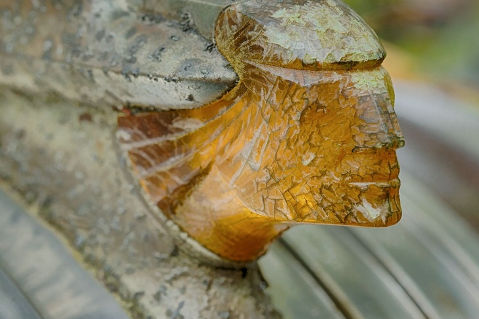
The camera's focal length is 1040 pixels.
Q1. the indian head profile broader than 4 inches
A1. no

